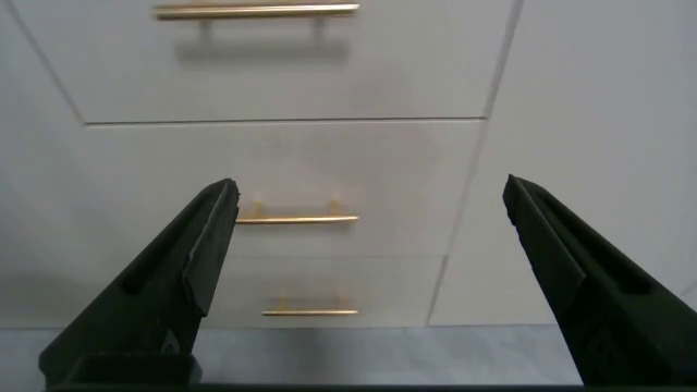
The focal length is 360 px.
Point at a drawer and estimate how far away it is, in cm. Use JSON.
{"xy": [398, 61], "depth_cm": 34.6}
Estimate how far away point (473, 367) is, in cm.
68.7
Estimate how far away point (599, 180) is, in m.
0.47
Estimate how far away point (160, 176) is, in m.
0.42
